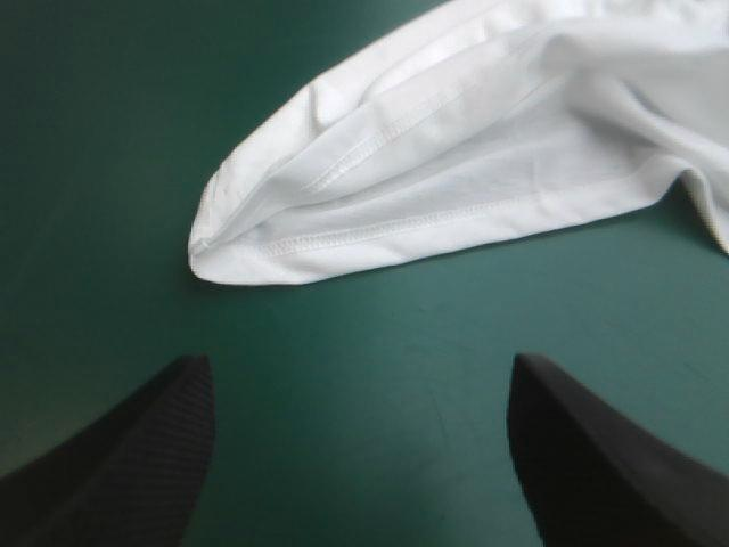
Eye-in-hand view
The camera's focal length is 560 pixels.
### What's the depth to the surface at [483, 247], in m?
0.243

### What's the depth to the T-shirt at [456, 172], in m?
0.246

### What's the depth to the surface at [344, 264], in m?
0.234

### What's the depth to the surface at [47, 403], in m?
0.214

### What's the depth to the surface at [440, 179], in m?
0.245

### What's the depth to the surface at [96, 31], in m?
0.287

